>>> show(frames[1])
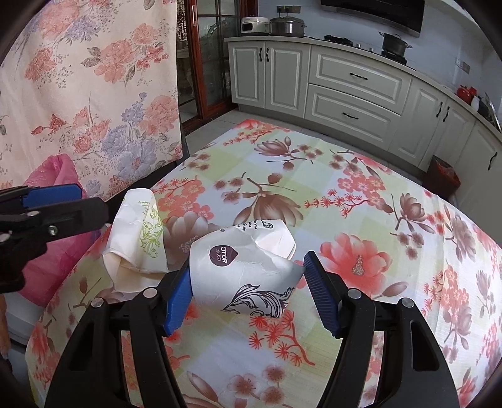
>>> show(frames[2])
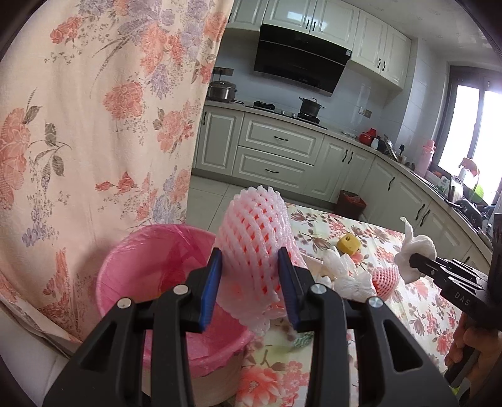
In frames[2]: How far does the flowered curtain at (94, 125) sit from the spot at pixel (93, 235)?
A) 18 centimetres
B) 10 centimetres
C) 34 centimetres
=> A
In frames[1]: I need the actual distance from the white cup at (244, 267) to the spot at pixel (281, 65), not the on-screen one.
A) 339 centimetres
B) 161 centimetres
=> B
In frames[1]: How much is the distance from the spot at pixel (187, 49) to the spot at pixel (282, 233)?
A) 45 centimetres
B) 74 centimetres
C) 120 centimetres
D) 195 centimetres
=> D
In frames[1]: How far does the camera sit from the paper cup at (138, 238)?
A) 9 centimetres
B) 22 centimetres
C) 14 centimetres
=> C
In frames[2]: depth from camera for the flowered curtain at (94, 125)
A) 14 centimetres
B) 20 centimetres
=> B
